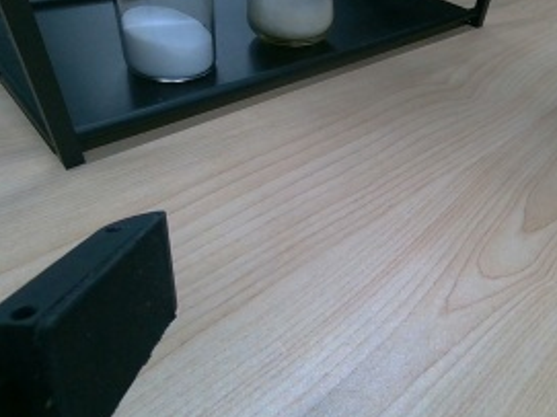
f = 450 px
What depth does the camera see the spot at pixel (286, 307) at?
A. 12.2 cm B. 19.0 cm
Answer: B
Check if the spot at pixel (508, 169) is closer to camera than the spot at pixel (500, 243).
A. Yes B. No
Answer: B
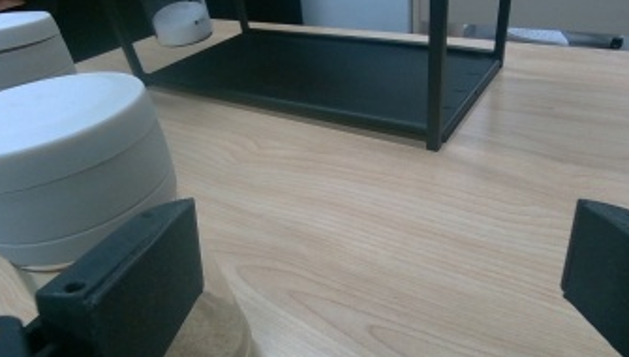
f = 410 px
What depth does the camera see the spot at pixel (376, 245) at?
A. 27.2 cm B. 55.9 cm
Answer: A
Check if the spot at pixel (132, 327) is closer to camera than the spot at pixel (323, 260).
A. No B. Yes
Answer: B
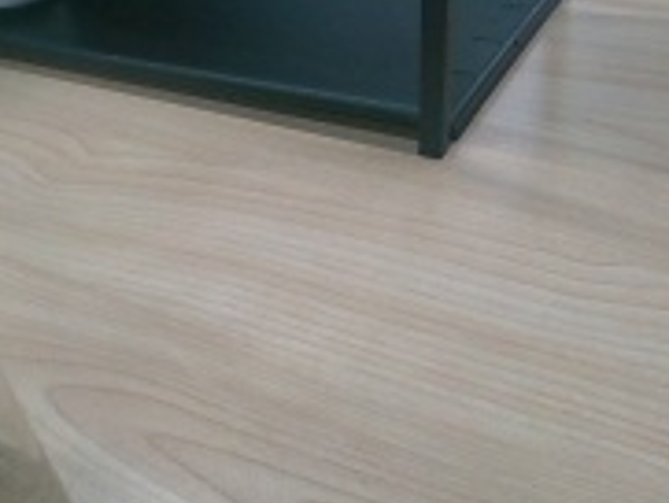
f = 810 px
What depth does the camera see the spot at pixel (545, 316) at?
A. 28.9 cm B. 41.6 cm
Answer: A
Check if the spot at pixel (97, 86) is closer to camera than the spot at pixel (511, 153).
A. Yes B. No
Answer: B
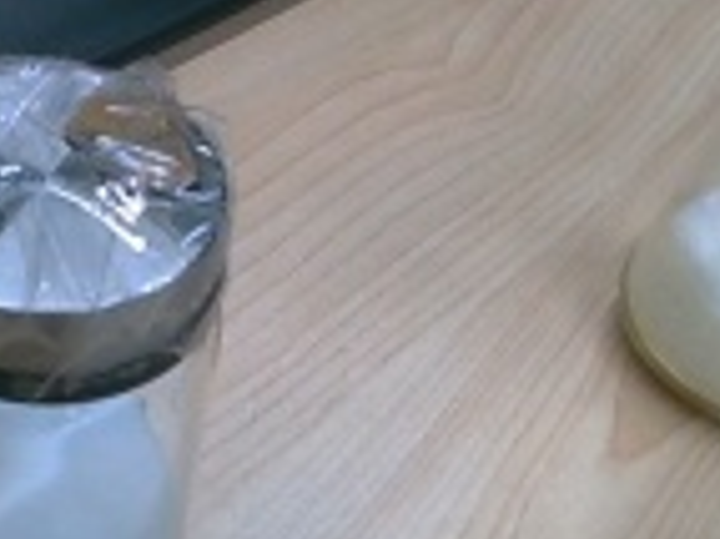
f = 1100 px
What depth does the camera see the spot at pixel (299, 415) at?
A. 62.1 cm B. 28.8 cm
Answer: B
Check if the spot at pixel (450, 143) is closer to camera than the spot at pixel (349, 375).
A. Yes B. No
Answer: B
